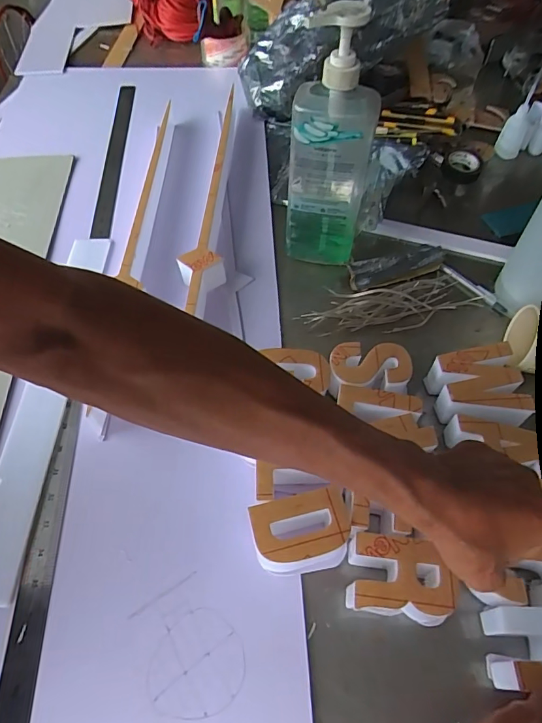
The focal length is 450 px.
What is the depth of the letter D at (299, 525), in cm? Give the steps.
Endpoints: (254, 545), (350, 522)
Physical span ≈ 8.7 cm
Span in pixels = √((350 - 254)² + (545 - 522)²) = 99 px
Distance = focal length · physical span / span in pixels = 450 · 8.7 / 99 = 39.5 cm
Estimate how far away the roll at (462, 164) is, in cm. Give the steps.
Endpoints: (440, 166), (482, 166)
Physical span ≈ 6.6 cm
Span in pixels = 482 - 440 = 42 px
Distance = focal length · physical span / span in pixels = 450 · 6.6 / 42 = 70.7 cm
